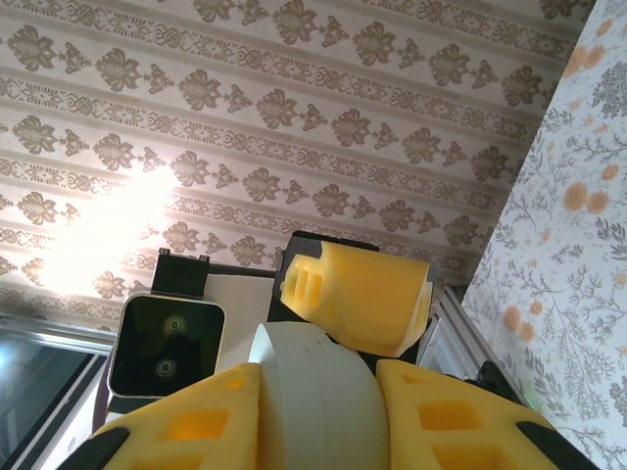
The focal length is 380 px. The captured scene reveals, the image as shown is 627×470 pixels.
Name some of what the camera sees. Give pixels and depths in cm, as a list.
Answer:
- wall (246, 117): 67.7 cm

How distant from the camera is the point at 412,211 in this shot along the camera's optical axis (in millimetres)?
755

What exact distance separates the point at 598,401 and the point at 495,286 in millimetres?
250

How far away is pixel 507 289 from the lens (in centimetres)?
61.6

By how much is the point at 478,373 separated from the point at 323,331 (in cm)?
63.2

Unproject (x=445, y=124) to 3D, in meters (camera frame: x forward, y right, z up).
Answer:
(0.691, 0.234, 0.199)

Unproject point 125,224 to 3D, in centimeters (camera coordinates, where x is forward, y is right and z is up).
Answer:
(74.5, -37.3, 2.0)

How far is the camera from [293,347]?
0.278ft

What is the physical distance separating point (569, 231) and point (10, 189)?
37.04 inches

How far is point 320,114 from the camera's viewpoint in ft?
2.227

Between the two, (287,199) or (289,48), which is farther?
(287,199)

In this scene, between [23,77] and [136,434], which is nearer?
[136,434]

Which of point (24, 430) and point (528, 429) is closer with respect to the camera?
point (528, 429)

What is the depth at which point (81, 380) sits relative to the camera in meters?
3.552

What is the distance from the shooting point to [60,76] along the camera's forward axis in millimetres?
640

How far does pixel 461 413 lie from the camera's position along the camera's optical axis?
7.0cm

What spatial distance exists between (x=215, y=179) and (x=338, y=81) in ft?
0.937

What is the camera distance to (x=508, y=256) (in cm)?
63.1
